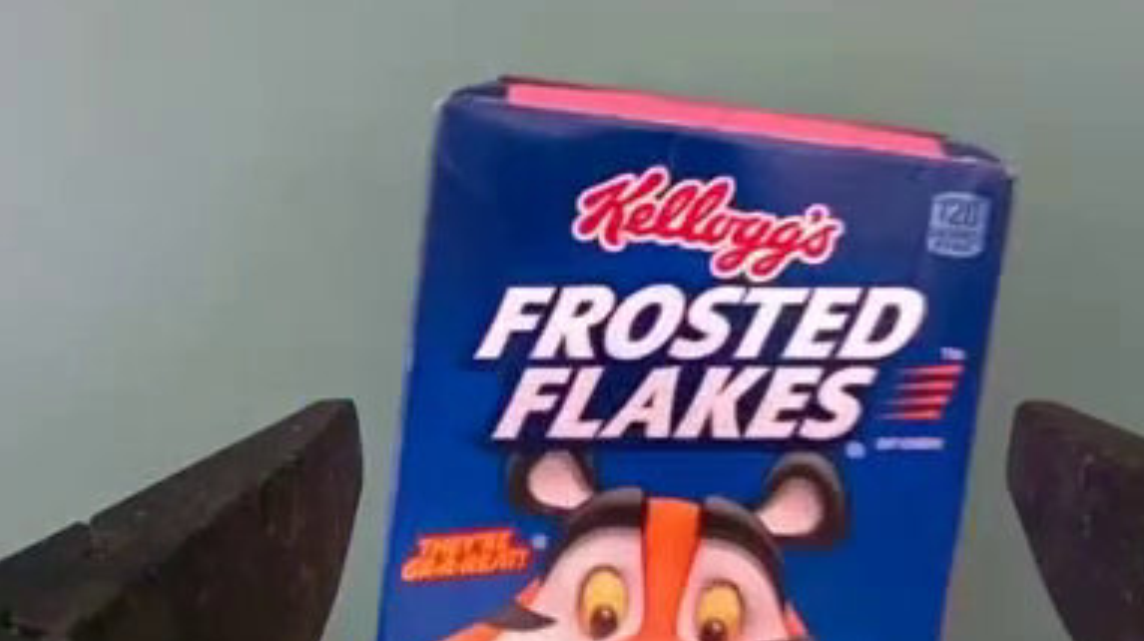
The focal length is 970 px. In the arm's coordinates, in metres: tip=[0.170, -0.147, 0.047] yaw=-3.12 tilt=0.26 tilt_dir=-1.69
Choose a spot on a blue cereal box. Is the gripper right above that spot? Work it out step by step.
Blue cereal box: pixel (708, 268)
Where the gripper would land: (686, 433)
Gap right in the picture ~ 0.002 m
Gap up in the picture ~ 0.020 m
Picture right, in the arm's axes = (cos(yaw), sin(yaw)) = (cos(-3.12), sin(-3.12)) = (-1.000, -0.022)
Picture up, in the arm's axes = (-sin(yaw), cos(yaw)) = (0.022, -1.000)
Move = gap right * picture right + gap up * picture up = 0.002 * (-1.000, -0.022) + 0.020 * (0.022, -1.000) = (-0.002, -0.020) m
Goal = tip + move = (0.170, -0.147) + (-0.002, -0.020) = (0.168, -0.167) m
Length of the move = sqrt((-0.002)**2 + (-0.020)**2) = 0.02010 m
Lined up (within 0.02 m)? 0.02010 >= 0.02, so no
